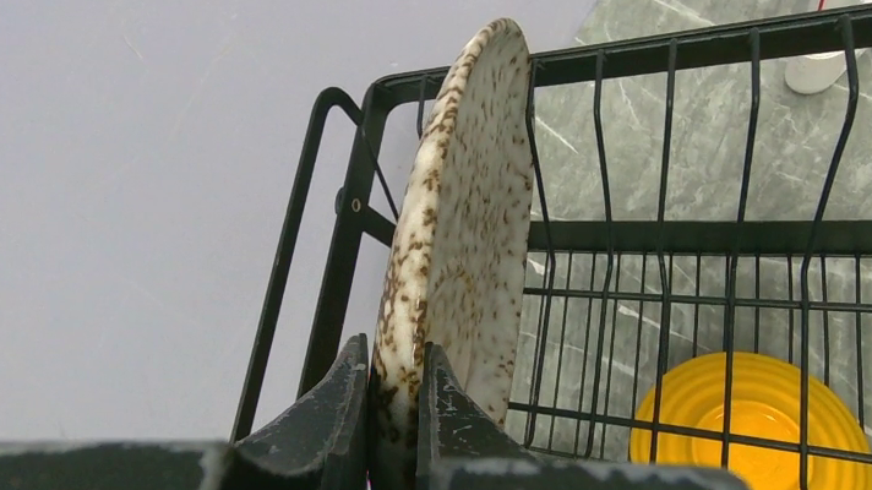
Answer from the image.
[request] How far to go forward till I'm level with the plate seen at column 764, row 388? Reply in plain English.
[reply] The along-axis distance from the fingertips to the plate seen at column 764, row 388 works out to 6.7 cm.
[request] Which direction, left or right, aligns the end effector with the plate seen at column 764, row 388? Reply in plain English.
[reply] The lateral correction needed for the plate seen at column 764, row 388 is to the right.
